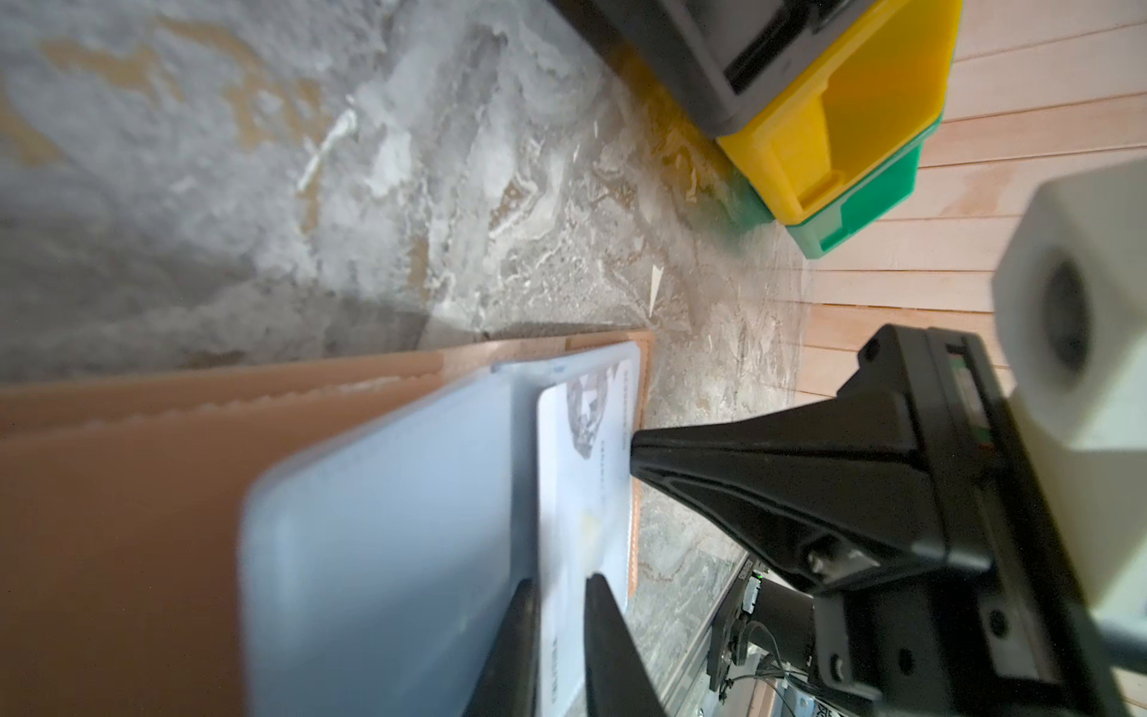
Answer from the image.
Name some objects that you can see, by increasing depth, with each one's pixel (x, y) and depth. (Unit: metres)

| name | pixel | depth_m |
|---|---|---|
| black plastic bin | [723, 61] | 0.090 |
| white card | [585, 422] | 0.118 |
| green plastic bin | [893, 181] | 0.267 |

